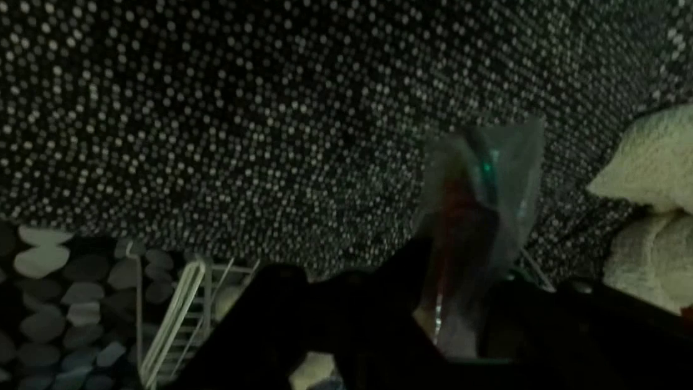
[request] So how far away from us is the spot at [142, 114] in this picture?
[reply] 27.9 cm
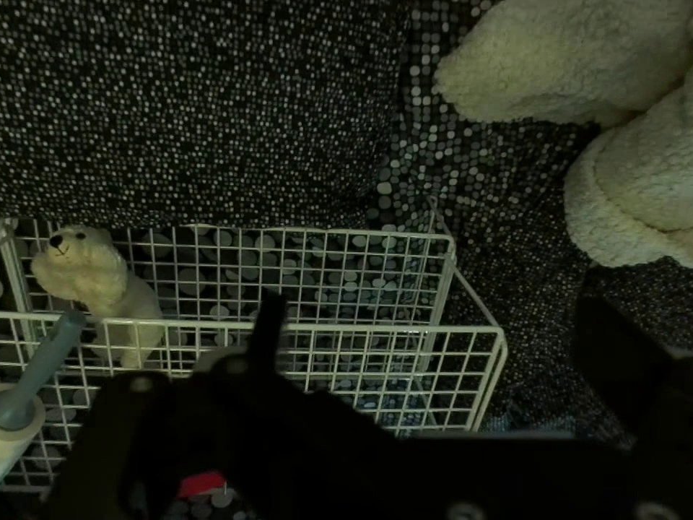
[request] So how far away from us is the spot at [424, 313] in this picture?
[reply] 77.8 cm
